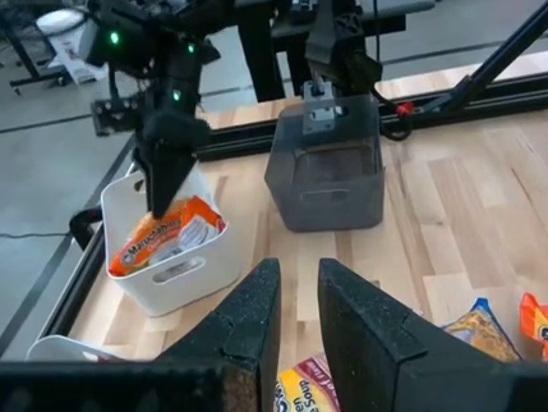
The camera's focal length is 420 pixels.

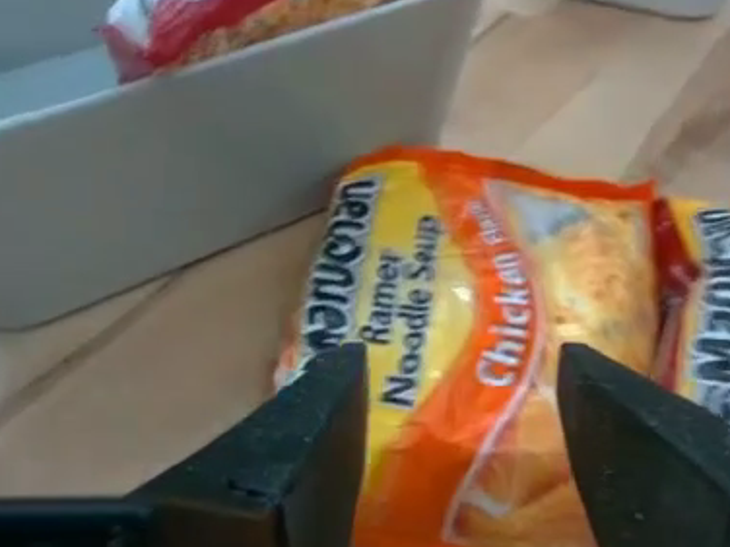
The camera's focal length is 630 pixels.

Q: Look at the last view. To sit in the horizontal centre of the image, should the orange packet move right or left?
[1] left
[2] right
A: [1] left
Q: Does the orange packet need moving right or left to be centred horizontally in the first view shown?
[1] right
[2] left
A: [1] right
